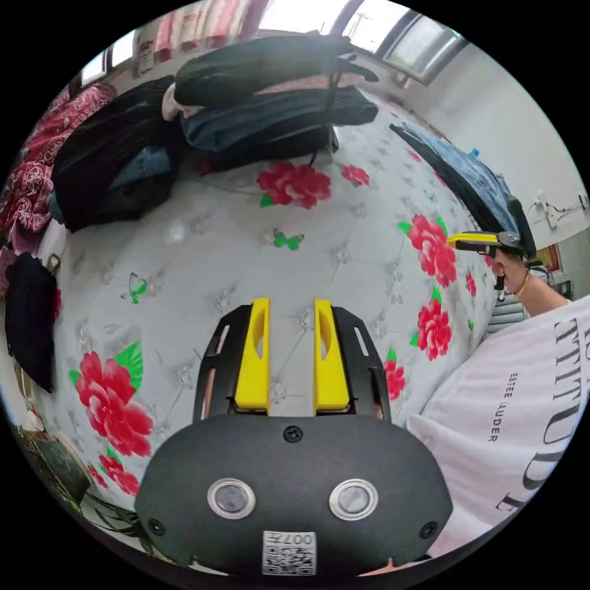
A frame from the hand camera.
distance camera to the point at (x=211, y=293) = 0.206 m.
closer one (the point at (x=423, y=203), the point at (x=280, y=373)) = The point at (x=280, y=373).
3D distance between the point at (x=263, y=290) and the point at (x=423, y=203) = 0.467 m.
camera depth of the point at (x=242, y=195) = 0.245 m.
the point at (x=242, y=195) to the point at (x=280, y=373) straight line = 0.275 m.
